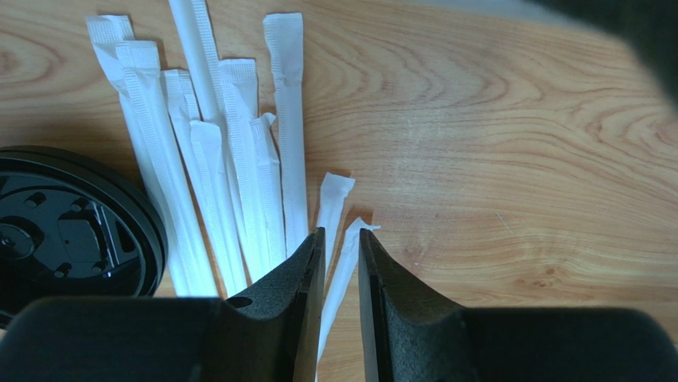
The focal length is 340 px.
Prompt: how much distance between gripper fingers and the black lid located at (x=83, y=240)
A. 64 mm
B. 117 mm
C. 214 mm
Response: B

